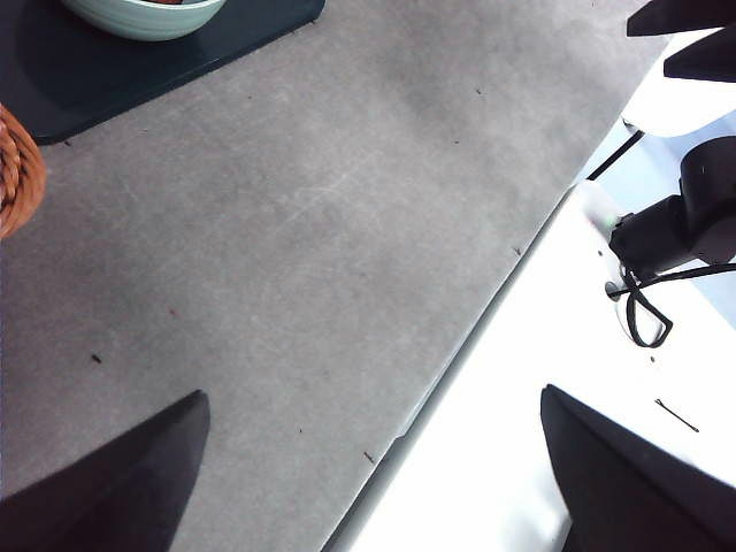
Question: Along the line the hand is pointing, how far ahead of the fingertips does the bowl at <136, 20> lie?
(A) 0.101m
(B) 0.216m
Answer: B

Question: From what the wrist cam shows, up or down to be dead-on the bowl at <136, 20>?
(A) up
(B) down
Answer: A

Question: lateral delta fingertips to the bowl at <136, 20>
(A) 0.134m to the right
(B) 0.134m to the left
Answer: B

